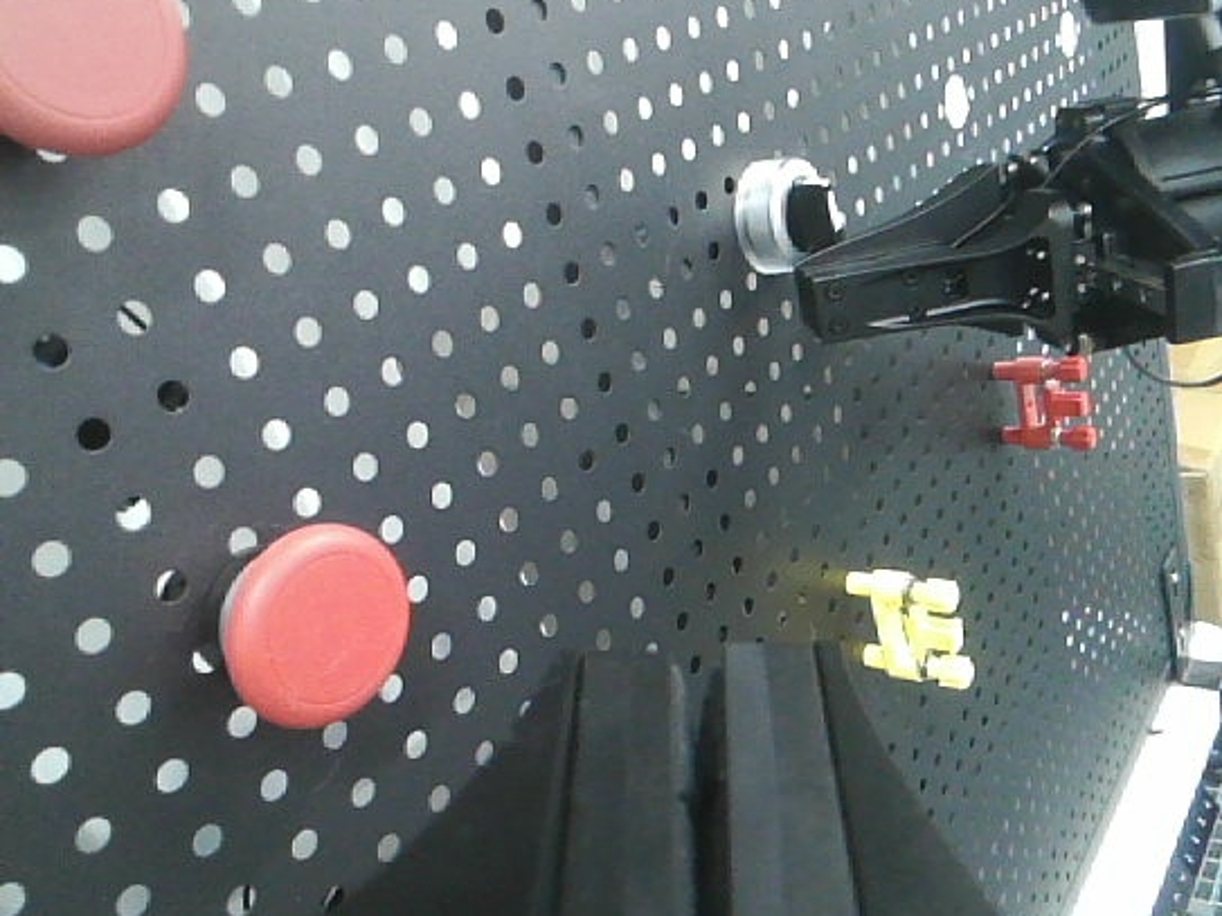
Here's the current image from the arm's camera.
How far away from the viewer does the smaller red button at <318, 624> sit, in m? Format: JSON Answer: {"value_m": 0.216}
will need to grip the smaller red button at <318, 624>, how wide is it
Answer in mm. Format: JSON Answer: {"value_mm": 39}
